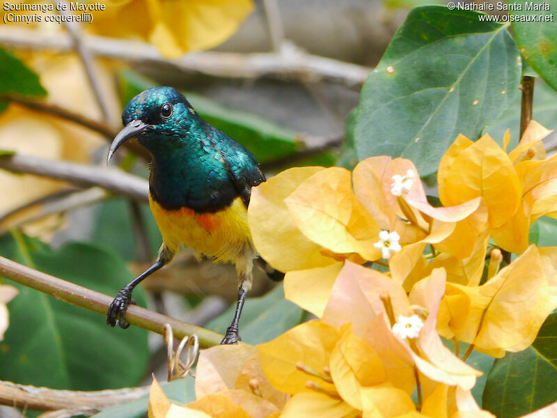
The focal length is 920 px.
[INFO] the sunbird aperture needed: 0.030 meters
